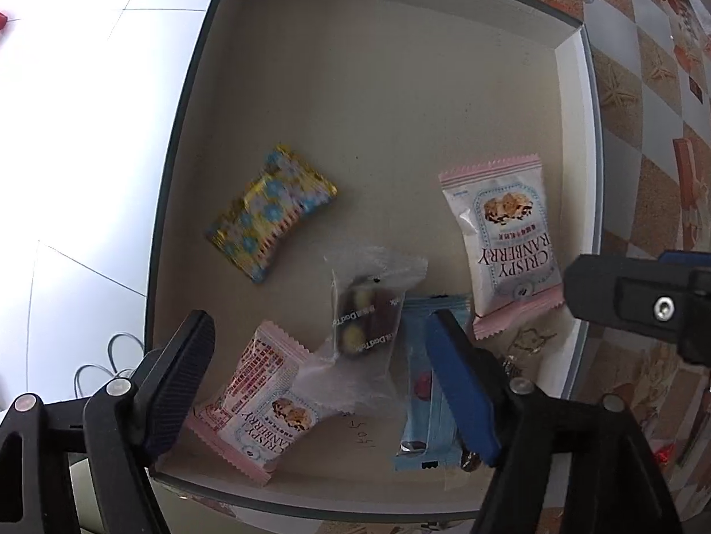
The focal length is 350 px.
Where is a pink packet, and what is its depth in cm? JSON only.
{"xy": [498, 204], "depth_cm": 15.2}
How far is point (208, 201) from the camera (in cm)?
16.8
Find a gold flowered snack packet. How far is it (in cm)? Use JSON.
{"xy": [287, 191], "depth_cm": 16.5}
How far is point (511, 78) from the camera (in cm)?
17.0
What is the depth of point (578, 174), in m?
0.153
